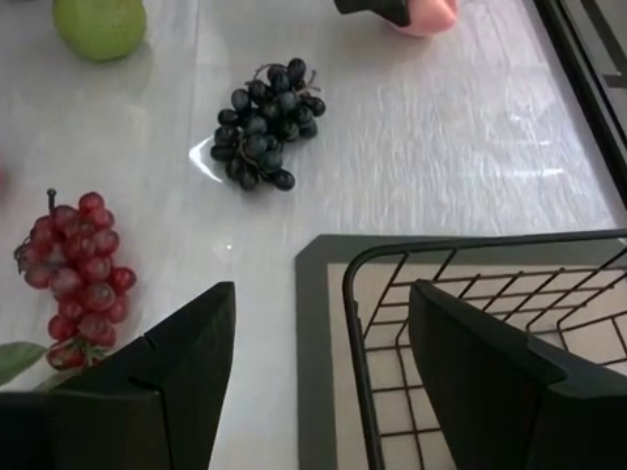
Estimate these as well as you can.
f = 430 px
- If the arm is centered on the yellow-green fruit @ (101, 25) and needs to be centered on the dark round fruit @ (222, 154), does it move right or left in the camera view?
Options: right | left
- right
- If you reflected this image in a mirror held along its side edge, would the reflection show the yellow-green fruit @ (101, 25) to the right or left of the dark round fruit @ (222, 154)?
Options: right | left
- right
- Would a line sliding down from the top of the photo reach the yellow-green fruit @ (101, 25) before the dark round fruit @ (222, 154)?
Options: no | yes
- yes
